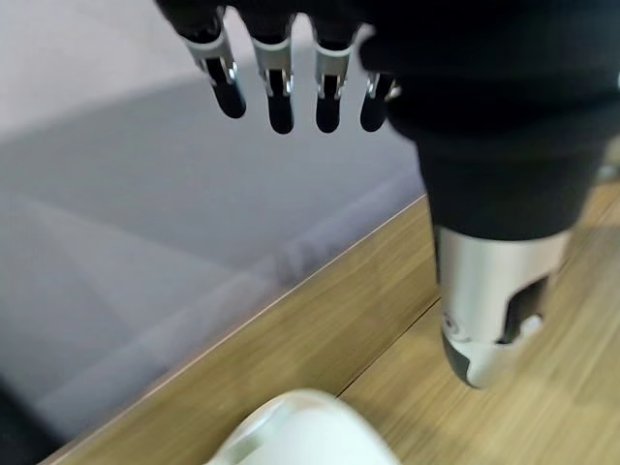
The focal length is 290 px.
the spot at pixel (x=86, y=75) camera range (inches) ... 5.8
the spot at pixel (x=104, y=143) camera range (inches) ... 6.2
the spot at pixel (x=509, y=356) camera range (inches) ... 3.0
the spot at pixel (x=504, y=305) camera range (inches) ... 2.5
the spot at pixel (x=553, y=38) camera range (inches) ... 1.5
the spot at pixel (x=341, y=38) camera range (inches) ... 4.8
